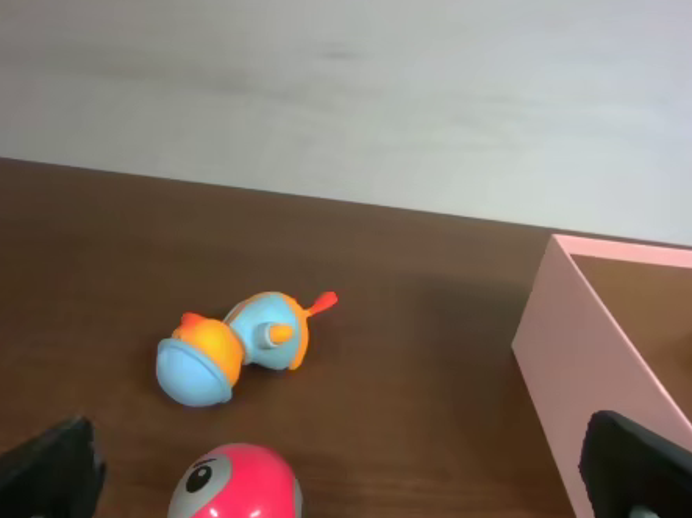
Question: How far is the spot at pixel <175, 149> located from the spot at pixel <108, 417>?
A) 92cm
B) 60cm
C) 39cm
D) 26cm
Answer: C

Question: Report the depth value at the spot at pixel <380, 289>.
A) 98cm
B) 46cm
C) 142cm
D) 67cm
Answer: B

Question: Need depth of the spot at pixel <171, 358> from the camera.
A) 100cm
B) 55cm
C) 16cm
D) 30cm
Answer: D

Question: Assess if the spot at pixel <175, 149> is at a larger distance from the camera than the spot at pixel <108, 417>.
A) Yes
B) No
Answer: A

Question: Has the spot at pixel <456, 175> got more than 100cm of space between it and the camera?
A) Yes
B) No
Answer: B

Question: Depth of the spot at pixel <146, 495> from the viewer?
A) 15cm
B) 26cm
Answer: B

